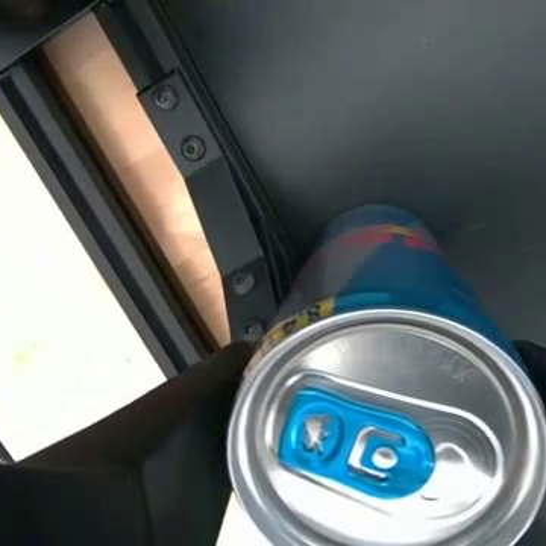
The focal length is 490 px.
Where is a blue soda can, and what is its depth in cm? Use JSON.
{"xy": [390, 439], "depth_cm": 7.9}
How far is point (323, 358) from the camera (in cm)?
8.0
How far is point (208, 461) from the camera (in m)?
0.082
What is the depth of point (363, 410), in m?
0.079
